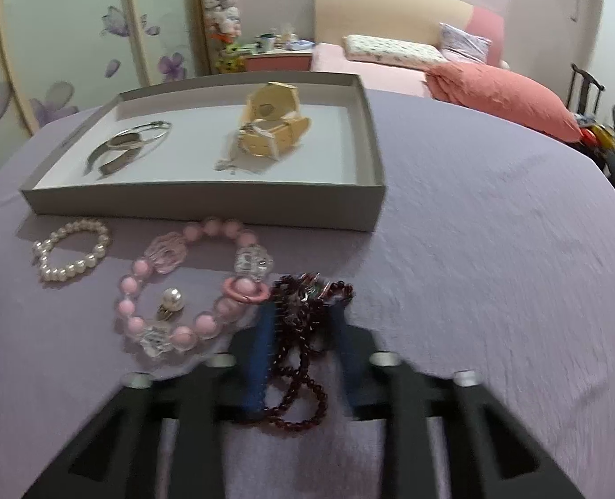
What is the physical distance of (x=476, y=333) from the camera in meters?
0.120

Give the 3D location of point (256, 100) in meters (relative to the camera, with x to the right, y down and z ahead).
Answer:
(-0.047, -0.135, 0.221)

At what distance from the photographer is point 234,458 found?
0.088 metres

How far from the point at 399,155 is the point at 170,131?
23.0 cm

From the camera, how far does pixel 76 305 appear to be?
0.414ft

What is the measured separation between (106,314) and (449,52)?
218.9 centimetres

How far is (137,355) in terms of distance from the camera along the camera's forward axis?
113mm

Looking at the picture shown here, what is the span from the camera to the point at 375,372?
2.95 inches

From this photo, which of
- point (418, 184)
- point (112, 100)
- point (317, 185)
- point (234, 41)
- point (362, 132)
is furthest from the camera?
point (234, 41)

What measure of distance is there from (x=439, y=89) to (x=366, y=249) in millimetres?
1298

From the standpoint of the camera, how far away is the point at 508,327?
12.0 cm

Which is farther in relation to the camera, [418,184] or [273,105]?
[273,105]

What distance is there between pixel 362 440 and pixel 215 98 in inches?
13.58

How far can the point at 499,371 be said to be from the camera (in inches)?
4.17

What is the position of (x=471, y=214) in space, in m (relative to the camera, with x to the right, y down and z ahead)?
(0.118, -0.024, 0.172)

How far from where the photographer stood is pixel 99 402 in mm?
94

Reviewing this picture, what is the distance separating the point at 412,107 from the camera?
0.280 meters

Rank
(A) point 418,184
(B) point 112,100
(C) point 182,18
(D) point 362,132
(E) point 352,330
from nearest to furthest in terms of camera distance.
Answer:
1. (E) point 352,330
2. (A) point 418,184
3. (D) point 362,132
4. (B) point 112,100
5. (C) point 182,18

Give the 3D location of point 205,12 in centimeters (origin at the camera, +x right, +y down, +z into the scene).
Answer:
(-72.3, -168.9, 130.7)

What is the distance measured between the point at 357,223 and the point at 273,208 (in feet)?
0.156

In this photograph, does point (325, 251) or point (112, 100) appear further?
point (112, 100)

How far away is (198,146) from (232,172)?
60 mm

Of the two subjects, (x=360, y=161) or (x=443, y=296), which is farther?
(x=360, y=161)
